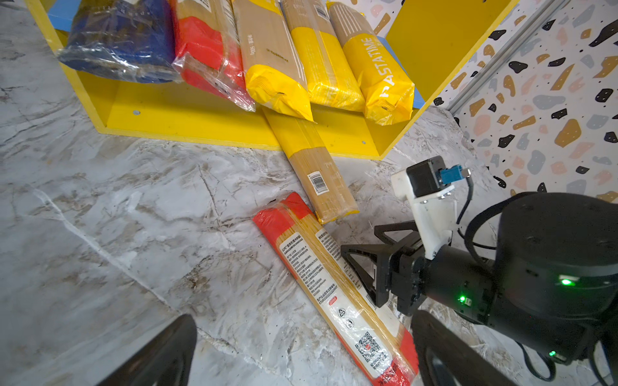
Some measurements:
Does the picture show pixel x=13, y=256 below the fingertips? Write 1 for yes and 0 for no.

0

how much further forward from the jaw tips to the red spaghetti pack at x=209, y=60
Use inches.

7.0 in

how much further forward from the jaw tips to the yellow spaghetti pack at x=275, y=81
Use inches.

7.1 in

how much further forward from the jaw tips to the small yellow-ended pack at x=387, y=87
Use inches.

9.4 in

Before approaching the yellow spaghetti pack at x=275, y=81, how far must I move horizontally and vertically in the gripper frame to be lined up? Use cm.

left: 2.6 cm; up: 9.3 cm

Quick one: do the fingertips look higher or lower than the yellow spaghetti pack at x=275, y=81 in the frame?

lower

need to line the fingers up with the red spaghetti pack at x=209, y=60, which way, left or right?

left

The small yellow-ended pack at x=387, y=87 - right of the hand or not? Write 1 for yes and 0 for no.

1

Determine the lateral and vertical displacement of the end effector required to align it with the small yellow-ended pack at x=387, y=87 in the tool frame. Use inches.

right: 4.2 in; up: 3.5 in

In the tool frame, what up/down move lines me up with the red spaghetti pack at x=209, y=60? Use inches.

up: 4.3 in

